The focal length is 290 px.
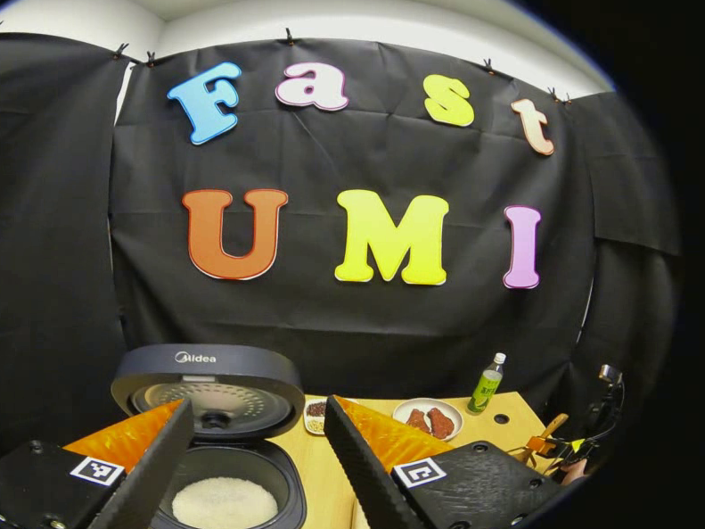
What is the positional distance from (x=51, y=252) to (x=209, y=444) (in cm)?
68.2

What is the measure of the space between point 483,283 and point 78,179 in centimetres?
122.9

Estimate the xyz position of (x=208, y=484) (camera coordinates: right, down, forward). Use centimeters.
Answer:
(-19.8, 41.5, 28.6)

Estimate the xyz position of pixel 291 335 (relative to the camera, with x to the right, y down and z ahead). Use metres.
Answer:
(-0.162, 0.221, 0.739)

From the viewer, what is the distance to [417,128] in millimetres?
756

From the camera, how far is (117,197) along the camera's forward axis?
0.634m

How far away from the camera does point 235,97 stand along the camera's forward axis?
0.697 meters

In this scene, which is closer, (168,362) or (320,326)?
(168,362)

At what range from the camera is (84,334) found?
1.703 ft

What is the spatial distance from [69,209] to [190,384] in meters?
0.721

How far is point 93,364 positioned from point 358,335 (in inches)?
32.12

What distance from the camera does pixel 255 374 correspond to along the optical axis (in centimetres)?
21.0

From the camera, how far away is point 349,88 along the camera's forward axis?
728 mm

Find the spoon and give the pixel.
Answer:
(546, 433)

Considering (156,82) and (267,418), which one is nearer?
(267,418)

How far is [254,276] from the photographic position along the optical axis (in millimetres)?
755

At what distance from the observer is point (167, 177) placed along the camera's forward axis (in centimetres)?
69.2

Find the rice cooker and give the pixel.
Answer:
(226,527)

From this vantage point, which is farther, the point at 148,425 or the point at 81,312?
the point at 81,312
